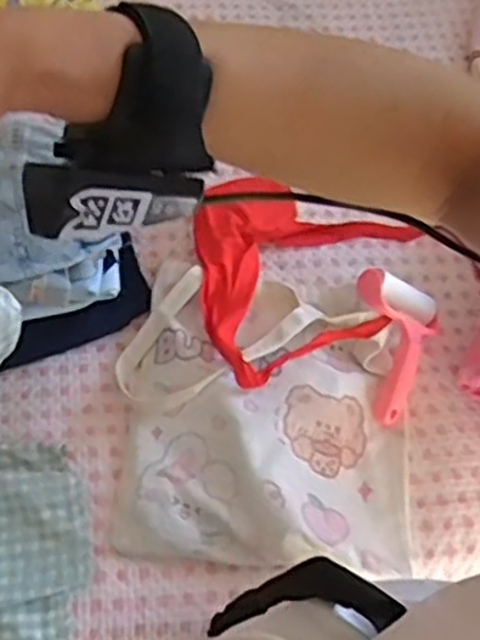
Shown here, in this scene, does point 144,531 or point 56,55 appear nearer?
point 56,55

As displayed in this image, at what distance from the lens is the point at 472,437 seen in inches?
39.17

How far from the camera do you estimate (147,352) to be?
0.985m

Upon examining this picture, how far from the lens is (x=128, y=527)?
0.896 meters

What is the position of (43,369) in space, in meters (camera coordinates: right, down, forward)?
(-0.241, 0.059, 0.983)

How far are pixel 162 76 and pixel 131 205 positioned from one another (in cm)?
6.0

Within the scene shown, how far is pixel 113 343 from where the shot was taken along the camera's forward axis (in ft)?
3.283

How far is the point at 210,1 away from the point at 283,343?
662mm

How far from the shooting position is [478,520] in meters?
0.962

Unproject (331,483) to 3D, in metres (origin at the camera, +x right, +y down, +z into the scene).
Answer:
(0.098, 0.176, 0.926)

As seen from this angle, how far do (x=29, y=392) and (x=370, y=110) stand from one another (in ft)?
2.414

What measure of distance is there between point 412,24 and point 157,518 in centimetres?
96.8

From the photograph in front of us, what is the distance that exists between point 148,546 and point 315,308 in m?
0.337

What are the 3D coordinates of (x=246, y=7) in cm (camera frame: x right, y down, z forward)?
(1.1, -52.6, 131.1)

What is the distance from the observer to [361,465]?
3.115ft

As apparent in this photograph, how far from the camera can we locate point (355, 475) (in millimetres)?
941

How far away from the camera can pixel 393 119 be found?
0.321 meters

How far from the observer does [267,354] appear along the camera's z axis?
97.0 cm

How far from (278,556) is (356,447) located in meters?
0.152
